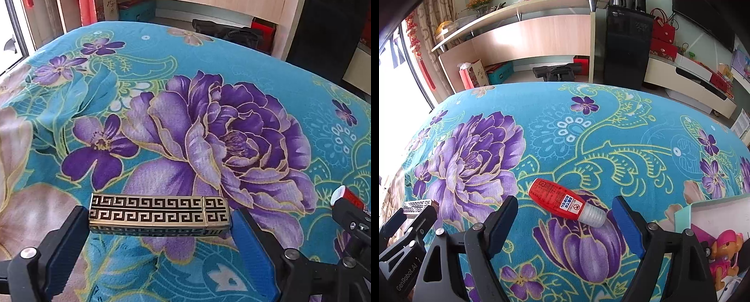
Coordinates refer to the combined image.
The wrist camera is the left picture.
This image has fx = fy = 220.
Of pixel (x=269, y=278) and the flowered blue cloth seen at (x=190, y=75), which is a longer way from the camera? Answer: the flowered blue cloth seen at (x=190, y=75)
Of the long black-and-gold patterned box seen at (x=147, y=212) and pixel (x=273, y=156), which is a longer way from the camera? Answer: pixel (x=273, y=156)
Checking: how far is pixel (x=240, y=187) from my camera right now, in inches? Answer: 6.8 inches
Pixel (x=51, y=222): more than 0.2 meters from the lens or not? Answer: no
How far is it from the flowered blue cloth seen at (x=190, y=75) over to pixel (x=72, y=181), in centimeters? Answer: 18.0 centimeters
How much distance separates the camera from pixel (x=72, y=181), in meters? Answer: 0.158 meters
